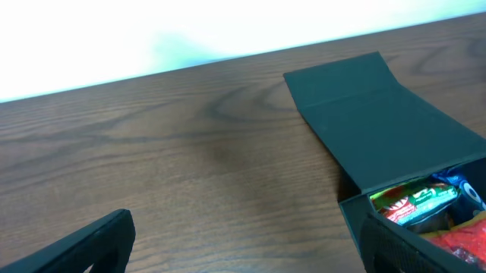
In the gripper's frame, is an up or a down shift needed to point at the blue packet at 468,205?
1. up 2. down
2
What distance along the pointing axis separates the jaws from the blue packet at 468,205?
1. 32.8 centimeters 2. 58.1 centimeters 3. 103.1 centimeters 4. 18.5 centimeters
4
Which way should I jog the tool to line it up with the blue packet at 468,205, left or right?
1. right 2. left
1
